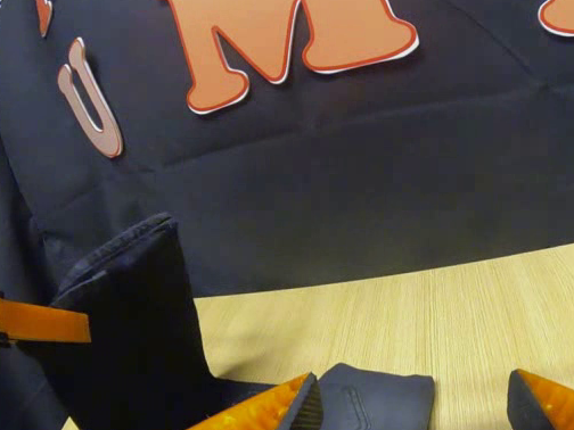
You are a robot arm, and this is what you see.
**camera to point (453, 324) distance pls
A rough figure will do. Use a full sentence.**
From the look of it, point (453, 324) is 43 cm from the camera.

**Looking at this photo, what's the depth of point (333, 79)? A rough figure will do. Tell me briefly.**
In camera coordinates, point (333, 79) has a depth of 44 cm.

**Distance of point (460, 383) from camera < 20 cm? True or false?**
False.

**depth of point (251, 36)
A rough figure will do. Tell me briefly.**
Point (251, 36) appears at a camera distance of 44 cm.

**How far is point (453, 324) located from point (370, 365)? A rough figure will do. Tell me briefly.**
Point (453, 324) and point (370, 365) sit about 13 cm from each other.

**what depth is point (370, 365) at
A rough figure will do. Tell me briefly.**
From the lens, point (370, 365) is about 43 cm away.

**Let me know the depth of point (519, 218). A rough figure will do. Tell me briefly.**
Point (519, 218) is at a depth of 46 cm.

